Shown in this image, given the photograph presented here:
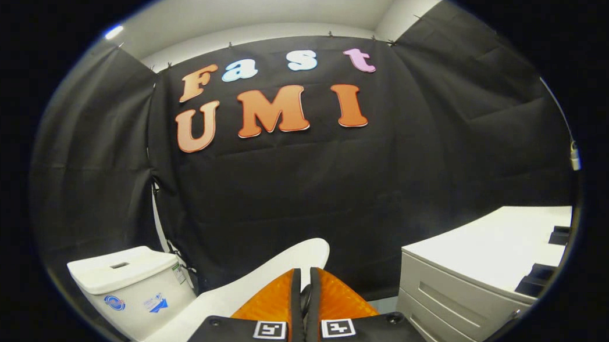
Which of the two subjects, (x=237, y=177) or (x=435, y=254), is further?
(x=237, y=177)

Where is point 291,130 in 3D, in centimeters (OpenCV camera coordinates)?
(-6.5, -24.0, 96.7)

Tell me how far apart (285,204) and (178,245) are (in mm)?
848

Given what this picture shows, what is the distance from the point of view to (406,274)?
0.332 m

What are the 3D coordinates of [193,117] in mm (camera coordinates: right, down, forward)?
(-683, -409, 1004)

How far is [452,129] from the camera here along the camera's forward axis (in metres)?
0.881

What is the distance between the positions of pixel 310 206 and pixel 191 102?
107.3 centimetres

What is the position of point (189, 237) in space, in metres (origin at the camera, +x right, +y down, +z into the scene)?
(-0.763, 0.481, 1.020)

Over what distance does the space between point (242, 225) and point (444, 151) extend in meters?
1.309

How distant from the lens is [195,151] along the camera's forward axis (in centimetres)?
98.4

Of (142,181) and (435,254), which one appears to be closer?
(435,254)

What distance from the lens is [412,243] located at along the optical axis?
91.6 cm

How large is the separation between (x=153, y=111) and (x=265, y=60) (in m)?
0.893

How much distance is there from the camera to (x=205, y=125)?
99.0cm

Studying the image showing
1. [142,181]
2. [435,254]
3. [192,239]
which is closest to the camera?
[435,254]

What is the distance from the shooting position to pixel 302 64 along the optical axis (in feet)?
3.418

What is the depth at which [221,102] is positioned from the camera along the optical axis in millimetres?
1004

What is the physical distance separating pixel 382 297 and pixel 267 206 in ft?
3.176

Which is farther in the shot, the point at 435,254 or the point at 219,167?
the point at 219,167

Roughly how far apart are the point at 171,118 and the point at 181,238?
0.942 m

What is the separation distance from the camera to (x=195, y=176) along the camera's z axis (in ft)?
3.201

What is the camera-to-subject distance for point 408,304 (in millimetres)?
297

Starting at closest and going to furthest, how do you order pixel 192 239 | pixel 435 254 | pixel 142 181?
pixel 435 254 → pixel 142 181 → pixel 192 239
